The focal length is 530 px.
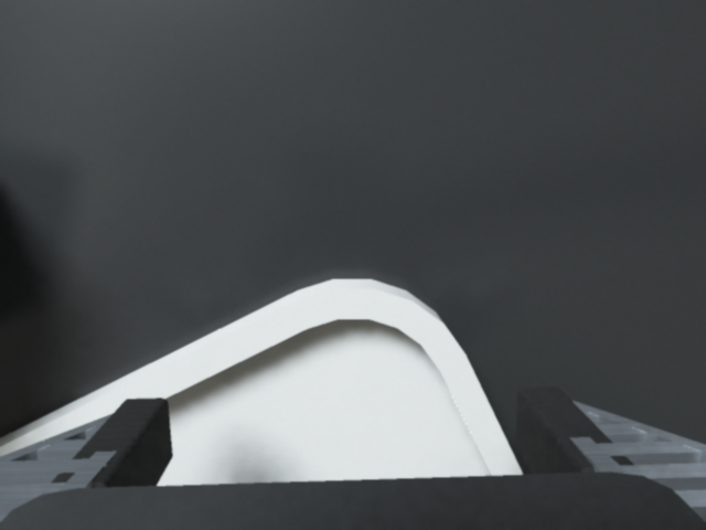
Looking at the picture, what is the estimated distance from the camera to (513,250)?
0.136 meters

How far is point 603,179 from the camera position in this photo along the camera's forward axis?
0.133 m

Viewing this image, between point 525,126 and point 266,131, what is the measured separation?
6.4cm

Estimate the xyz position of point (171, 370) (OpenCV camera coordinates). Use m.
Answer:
(-0.044, 0.025, 0.127)

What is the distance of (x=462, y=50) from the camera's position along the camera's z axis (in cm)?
12.6

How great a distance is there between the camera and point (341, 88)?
0.127 meters

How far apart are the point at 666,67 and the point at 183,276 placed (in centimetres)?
13.0

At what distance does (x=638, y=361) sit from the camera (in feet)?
0.468

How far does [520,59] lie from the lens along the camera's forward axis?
0.127 metres

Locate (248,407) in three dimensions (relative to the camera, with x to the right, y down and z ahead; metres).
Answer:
(-0.027, 0.037, 0.138)

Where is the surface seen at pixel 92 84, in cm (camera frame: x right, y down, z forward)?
(-6.2, -4.3, 12.5)

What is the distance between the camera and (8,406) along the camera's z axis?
0.139 m

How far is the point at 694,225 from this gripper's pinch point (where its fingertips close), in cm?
10.3

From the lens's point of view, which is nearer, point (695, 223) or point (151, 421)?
point (151, 421)

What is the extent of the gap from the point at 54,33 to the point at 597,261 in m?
0.143

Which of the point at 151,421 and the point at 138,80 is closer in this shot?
the point at 151,421

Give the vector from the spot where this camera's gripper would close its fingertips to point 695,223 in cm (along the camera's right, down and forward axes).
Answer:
(9.0, -4.3, 2.8)

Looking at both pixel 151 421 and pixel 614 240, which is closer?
pixel 151 421

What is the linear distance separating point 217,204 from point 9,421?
3.17 inches

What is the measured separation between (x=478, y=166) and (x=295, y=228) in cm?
4.8

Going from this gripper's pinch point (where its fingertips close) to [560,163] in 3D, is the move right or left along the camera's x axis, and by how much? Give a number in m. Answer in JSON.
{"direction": "right", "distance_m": 0.054}

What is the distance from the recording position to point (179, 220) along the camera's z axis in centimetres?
13.2

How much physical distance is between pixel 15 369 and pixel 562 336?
0.470ft

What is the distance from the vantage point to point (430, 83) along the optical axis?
0.128m

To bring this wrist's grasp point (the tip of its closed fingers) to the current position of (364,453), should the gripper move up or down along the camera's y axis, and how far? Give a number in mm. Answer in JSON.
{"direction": "down", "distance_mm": 18}
